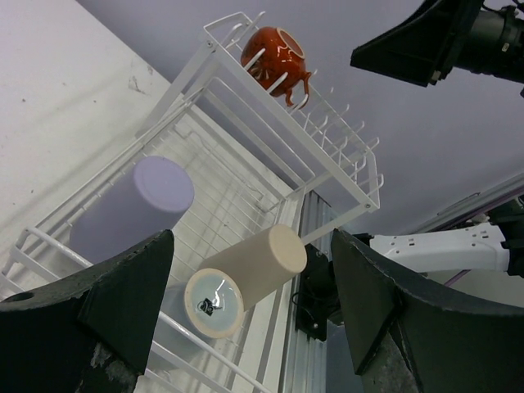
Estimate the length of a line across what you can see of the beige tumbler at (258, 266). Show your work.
Real span ≈ 6.8 cm
Edge pixels: (242, 242), (275, 290)
Apparent span = √((275 - 242)² + (290 - 242)²) = 58 px
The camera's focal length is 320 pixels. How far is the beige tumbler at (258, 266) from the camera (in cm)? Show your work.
Depth = focal length · real span / apparent span = 320 · 6.8 / 58 = 37.5 cm
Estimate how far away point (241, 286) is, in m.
0.37
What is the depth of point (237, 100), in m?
0.73
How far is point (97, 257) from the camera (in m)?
0.32
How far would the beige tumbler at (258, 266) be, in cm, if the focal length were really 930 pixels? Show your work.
Depth = focal length · real span / apparent span = 930 · 6.8 / 58 = 109.0 cm
